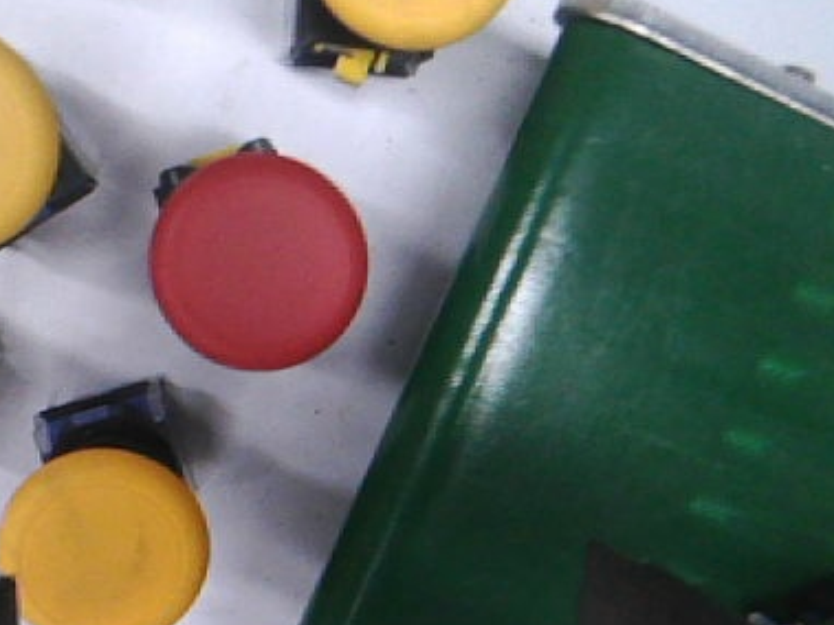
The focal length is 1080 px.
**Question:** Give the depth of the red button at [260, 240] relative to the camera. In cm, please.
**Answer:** 18.6 cm

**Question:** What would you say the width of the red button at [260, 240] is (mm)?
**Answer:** 37 mm

